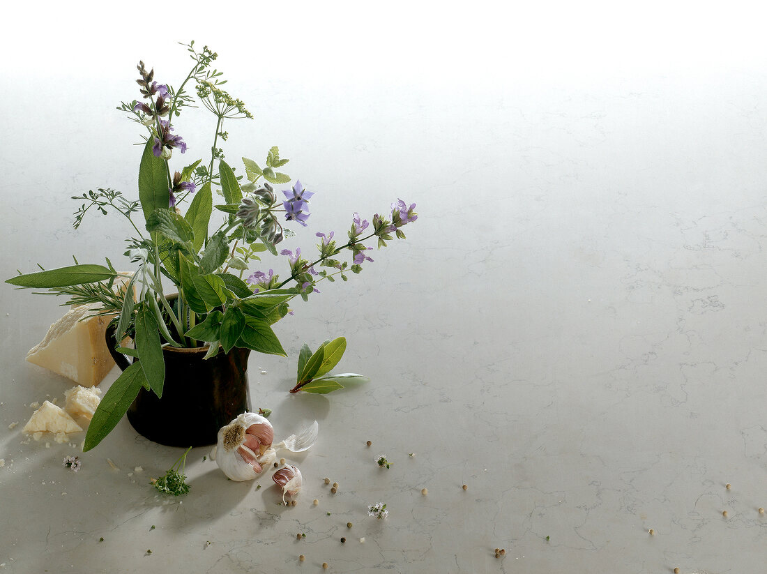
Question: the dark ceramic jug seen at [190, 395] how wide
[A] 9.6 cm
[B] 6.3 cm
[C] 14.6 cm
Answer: [A] 9.6 cm

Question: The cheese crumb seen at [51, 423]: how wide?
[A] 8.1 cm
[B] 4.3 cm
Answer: [B] 4.3 cm

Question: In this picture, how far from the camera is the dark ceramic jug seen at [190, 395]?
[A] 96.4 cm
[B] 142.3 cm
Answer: [A] 96.4 cm

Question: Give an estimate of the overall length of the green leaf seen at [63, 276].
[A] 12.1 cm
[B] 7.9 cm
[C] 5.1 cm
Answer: [B] 7.9 cm

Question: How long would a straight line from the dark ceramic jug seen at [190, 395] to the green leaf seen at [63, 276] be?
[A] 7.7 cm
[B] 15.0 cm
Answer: [B] 15.0 cm

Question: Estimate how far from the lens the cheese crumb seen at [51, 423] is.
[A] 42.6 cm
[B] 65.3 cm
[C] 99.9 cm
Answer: [C] 99.9 cm

